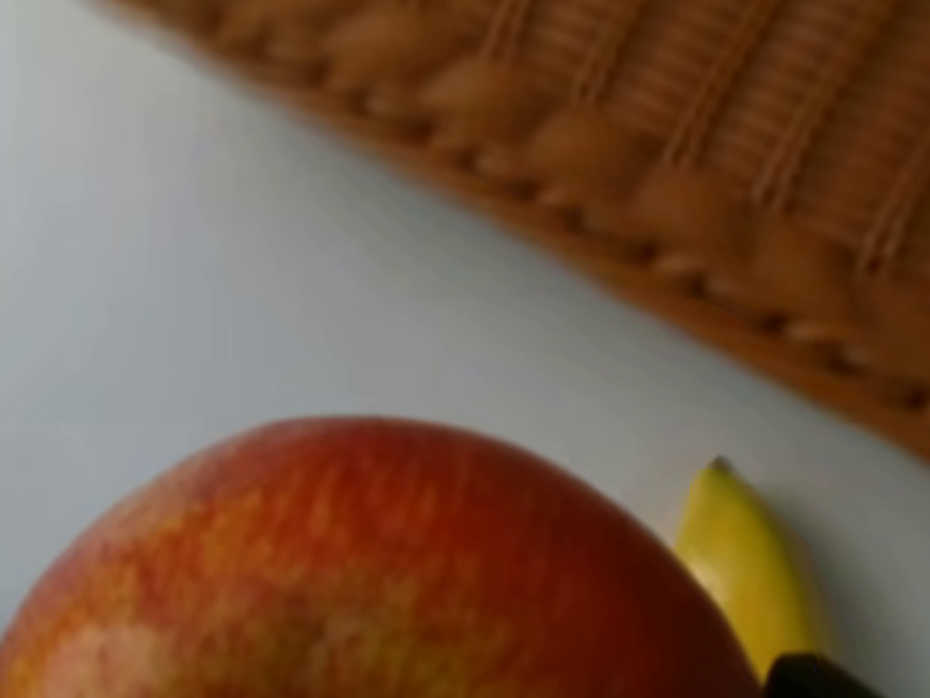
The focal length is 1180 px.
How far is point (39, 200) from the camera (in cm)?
31.0
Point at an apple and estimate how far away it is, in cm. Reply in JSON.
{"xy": [357, 644], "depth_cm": 9.1}
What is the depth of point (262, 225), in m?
0.301
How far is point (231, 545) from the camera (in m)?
0.095
